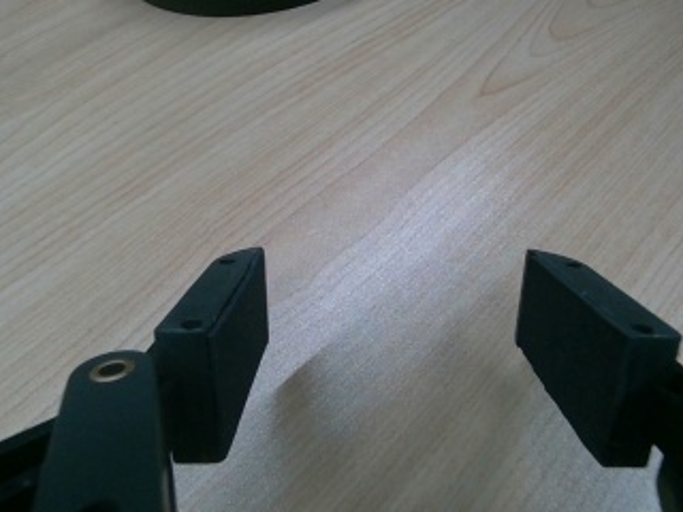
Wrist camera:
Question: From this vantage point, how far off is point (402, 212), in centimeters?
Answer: 14.3 cm

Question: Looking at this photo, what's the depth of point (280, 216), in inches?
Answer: 5.7 in

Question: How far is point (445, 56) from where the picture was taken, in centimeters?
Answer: 18.4 cm

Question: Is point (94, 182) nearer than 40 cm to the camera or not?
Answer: Yes

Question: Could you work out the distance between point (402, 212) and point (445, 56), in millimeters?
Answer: 81 mm

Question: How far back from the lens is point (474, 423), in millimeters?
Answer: 106 mm

